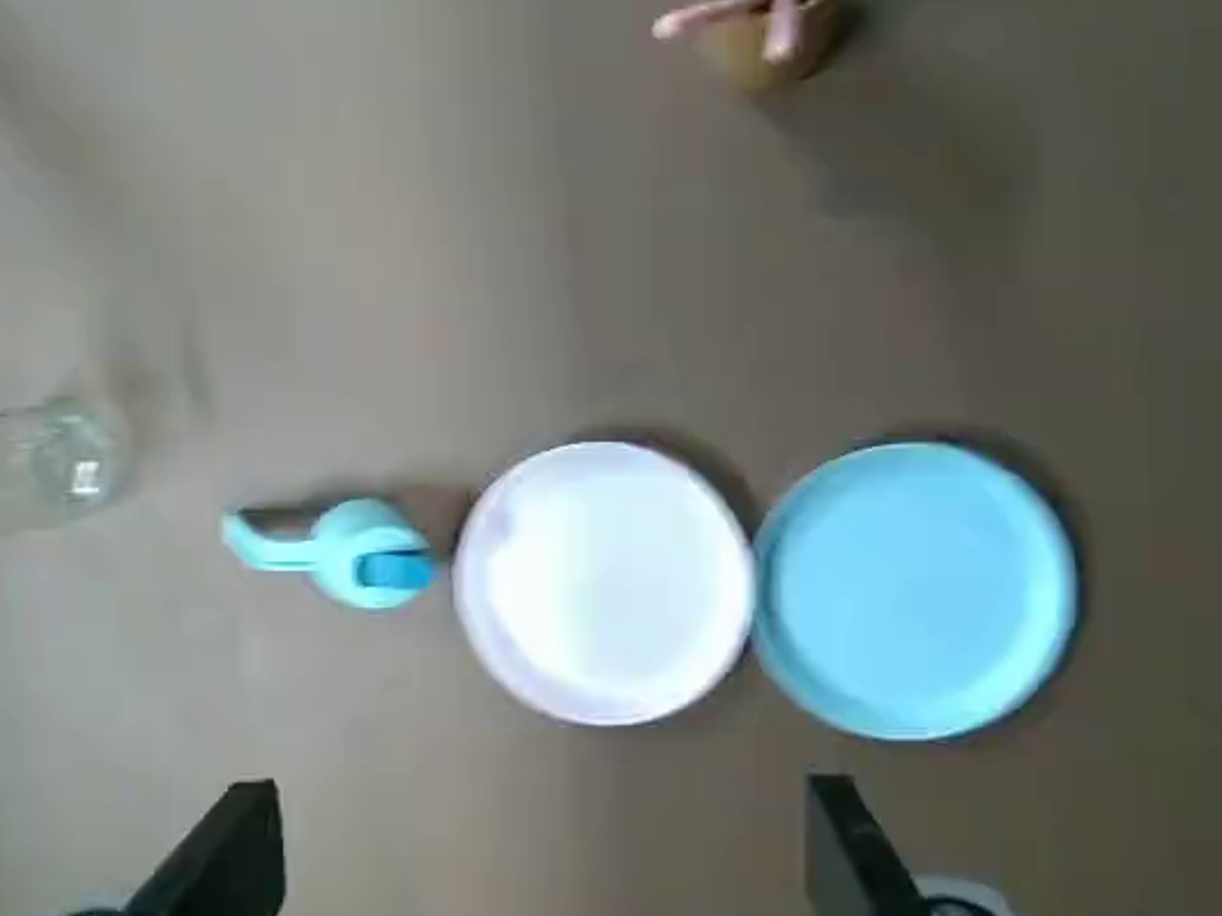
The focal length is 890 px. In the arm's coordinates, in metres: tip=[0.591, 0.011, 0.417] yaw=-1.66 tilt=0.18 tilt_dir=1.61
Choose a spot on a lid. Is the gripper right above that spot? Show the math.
Lid: pixel (334, 555)
Going straight down, the gripper lands at: (704, 469)
Gap right in the picture ≈ -0.217 m
Gap up in the picture ≈ -0.045 m
Picture right, in the arm's axes = (cos(yaw), sin(yaw)) = (cos(-1.66), sin(-1.66)) = (-0.089, -0.996)
Picture up, in the arm's axes = (-sin(yaw), cos(yaw)) = (0.996, -0.089)
Move = gap right · picture right + gap up · picture up = -0.217 · (-0.089, -0.996) + (-0.045) · (0.996, -0.089) = (-0.026, 0.220) m
Goal = tip + move = (0.591, 0.011) + (-0.026, 0.220) = (0.565, 0.231) m
Distance to move = √((-0.026)² + 0.220²) = 0.222 m
Lined up (within 0.02 m)? 0.222 ≥ 0.02, so no
